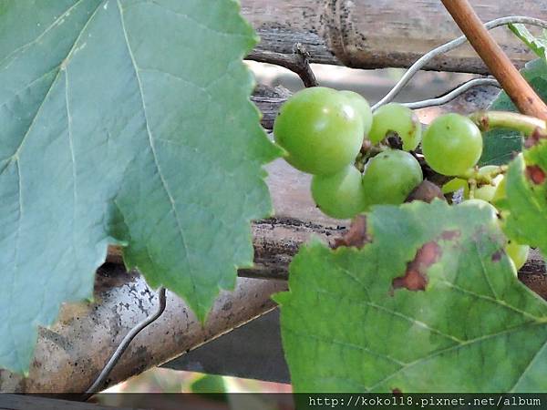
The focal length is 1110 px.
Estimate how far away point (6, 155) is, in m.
0.224
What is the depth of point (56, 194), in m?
0.222
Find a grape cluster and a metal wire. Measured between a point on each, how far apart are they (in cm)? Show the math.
Grape cluster: pixel (383, 161), depth ≈ 21.3 cm
Metal wire: pixel (126, 344), depth ≈ 32.0 cm
Gap across the image ≈ 8.0 cm
Depth gap = 32.0 − 21.3 = 10.7 cm
Total distance = √(gap across the image² + depth gap²) = √(8.0² + 10.7²) = 13.4 cm
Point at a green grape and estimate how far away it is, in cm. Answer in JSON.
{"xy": [319, 130], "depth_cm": 20.9}
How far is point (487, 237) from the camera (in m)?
0.197
